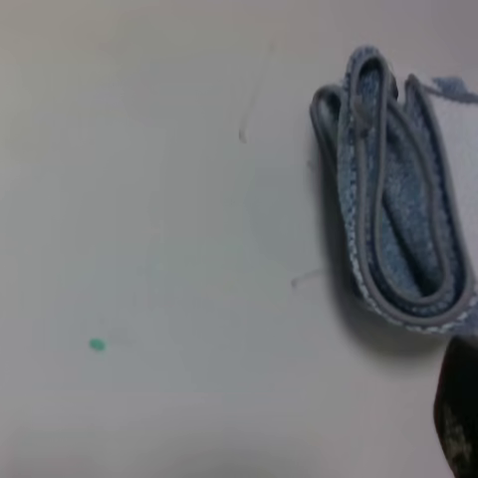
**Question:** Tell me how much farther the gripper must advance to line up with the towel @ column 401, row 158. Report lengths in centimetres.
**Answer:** 24.2 cm in the pointing direction.

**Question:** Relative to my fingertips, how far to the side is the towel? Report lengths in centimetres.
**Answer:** Should be 13.6 cm to the right.

